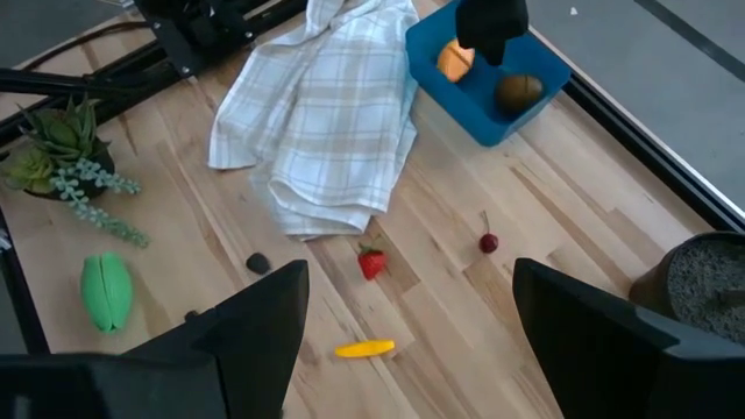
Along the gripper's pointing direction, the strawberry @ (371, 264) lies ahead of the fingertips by 282 mm.
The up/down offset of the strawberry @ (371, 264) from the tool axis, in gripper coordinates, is 153 mm down.
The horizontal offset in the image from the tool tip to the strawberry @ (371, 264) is 20 mm to the left.
